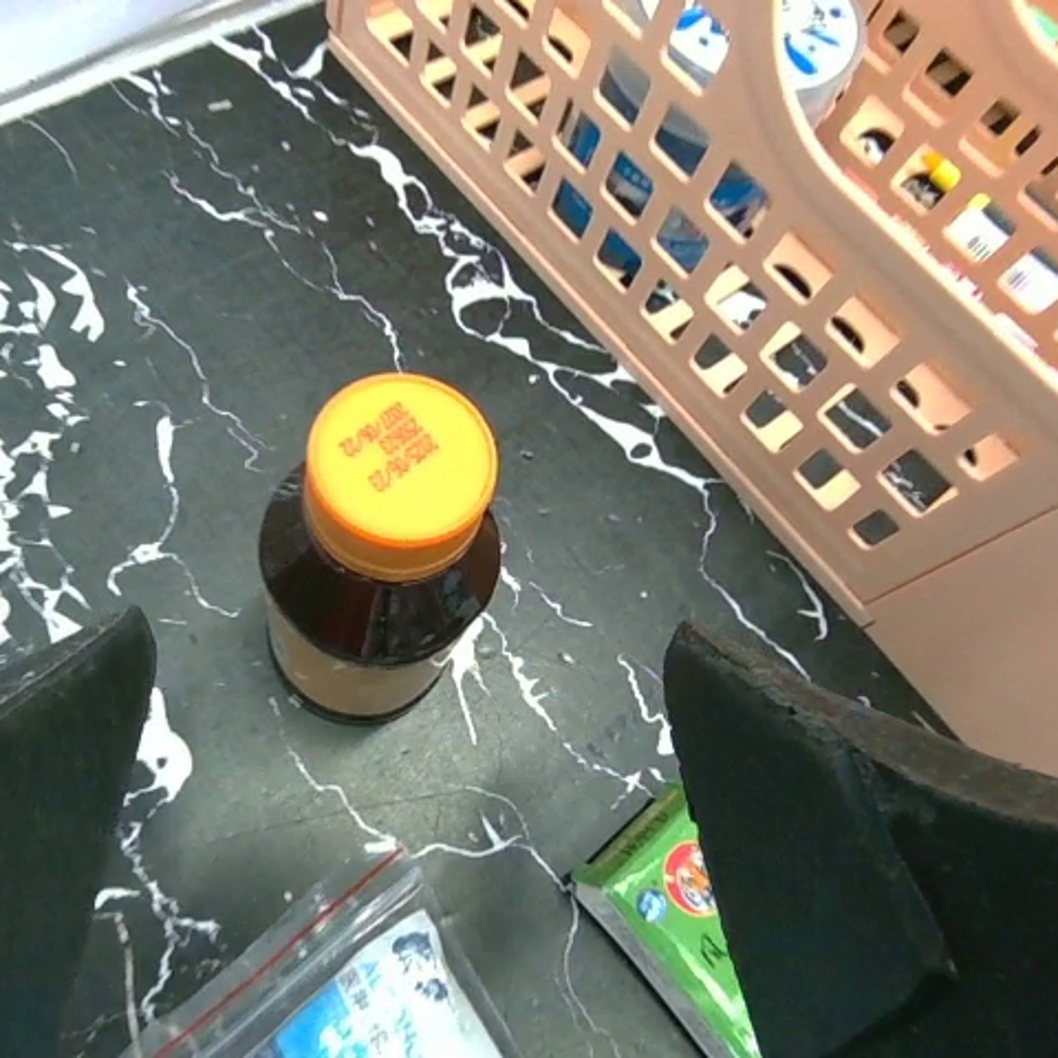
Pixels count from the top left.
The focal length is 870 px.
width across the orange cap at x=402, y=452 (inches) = 1.1
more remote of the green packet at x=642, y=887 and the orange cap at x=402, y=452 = green packet
